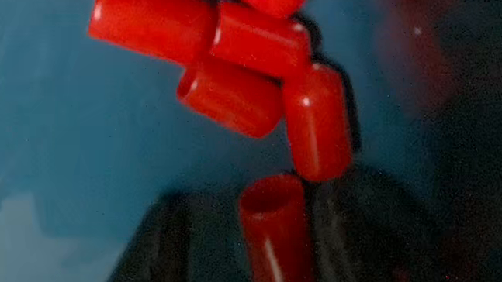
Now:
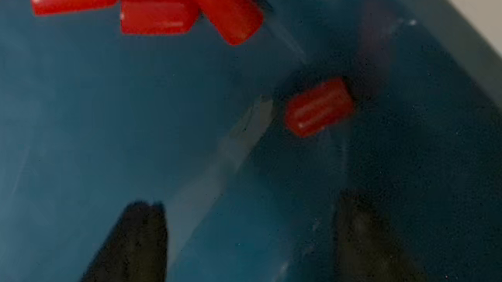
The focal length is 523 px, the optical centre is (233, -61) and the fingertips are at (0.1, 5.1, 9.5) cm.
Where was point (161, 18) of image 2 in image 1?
[233, 107]
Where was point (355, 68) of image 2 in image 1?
[429, 252]
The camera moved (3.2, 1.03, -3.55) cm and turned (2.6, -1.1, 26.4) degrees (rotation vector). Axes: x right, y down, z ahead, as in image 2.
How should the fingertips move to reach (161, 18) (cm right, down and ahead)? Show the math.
In image 1: (233, 107)
Lens distortion: small
Corrected for the turn = (233, 107) rotated by (-2.6, 1.1, -26.4) degrees = (324, 113)
Disparity in x = 324 - 161 = 163 px
Pixels from centre = 324 - 233 = 91 px
Depth = (focal length · move right - pixels from centre · move ahead) / disparity = (523 · 3.2 - 91 · (-3.55)) / 163 = (1673.6 - (-323.05)) / 163 = 1996.65 / 163 = 12.2 cm
Right of the camera = (x - centre x) · depth / focal length = (161 - 233) · 12.2 / 523 = -1.7 cm
Down from the camera = (y - centre y) · depth / focal length = (18 - (-61)) · 12.2 / 523 = 1.8 cm
Offset = (right, down, depth) - fingertips = (-1.7, 1.8, 12.2) - (0.1, 5.1, 9.5) = (-1.8, -3.3, 2.7) cm
If I closed now, would that point be between the fingertips? no
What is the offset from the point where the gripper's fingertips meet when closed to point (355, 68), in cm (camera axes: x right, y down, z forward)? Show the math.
In image 1: (429, 252)
Lens distortion: small
Corrected for the turn = (429, 252) rotated by (-2.6, 1.1, -26.4) degrees = (574, 160)
Disparity in x = 574 - 355 = 219 px
Pixels from centre = 574 - 233 = 341 px
Depth = (focal length · move right - pixels from centre · move ahead) / disparity = (523 · 3.2 - 341 · (-3.55)) / 219 = (1673.6 - (-1210.55)) / 219 = 2884.15 / 219 = 13.2 cm
Right of the camera ≈ 3.1 cm
Down from the camera ≈ 3.0 cm
Offset = (right, down, depth) - fingertips = (3.1, 3.0, 13.2) - (0.1, 5.1, 9.5) = (3.0, -2.1, 3.7) cm
If I closed now, would that point be between the fingertips? no
